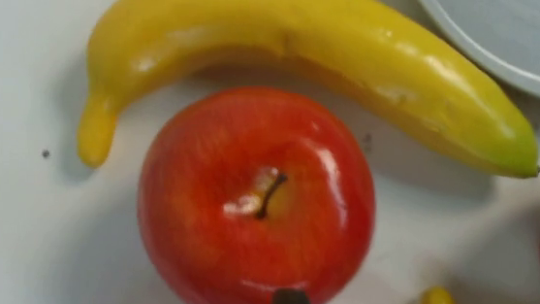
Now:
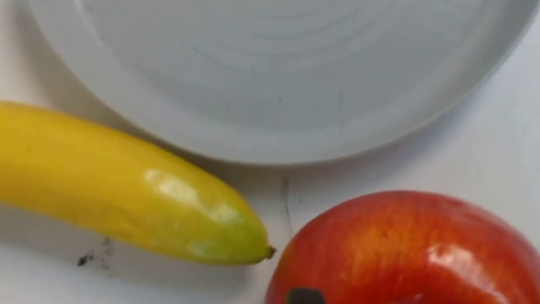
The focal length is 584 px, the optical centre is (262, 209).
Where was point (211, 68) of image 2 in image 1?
[496, 7]
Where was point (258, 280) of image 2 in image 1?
[497, 202]
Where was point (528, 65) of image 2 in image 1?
out of view
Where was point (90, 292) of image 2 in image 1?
hidden
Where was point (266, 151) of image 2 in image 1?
out of view
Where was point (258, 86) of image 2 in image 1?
[535, 33]
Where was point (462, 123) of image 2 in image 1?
out of view
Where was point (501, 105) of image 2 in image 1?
out of view
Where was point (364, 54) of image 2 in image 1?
out of view
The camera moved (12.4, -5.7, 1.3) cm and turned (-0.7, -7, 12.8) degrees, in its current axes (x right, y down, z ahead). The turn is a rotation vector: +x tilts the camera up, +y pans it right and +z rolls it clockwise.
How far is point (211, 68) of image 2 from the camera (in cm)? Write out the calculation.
In image 1: (496, 7)
Lens distortion: small
Without the rotation = (496, 7) rotated by (0.7, 7, -12.8) degrees = (528, -70)
Parallax in x = 528 - 211 = 317 px
Pixels from centre = 528 - 262 = 266 px
Depth = (focal length * move right - pixels from centre * move ahead) / parallax = (584 * 12.4 - 266 * 1.3) / 317 = (7241.6 - 345.8) / 317 = 6895.8 / 317 = 21.8 cm
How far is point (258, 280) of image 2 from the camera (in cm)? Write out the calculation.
In image 1: (497, 202)
Lens distortion: small
Without the rotation = (497, 202) rotated by (0.7, 7, -12.8) degrees = (575, 131)
Parallax in x = 575 - 258 = 317 px
Pixels from centre = 575 - 262 = 313 px
Depth = (focal length * move right - pixels from centre * move ahead) / parallax = (584 * 12.4 - 313 * 1.3) / 317 = (7241.6 - 406.9) / 317 = 6834.7 / 317 = 21.6 cm
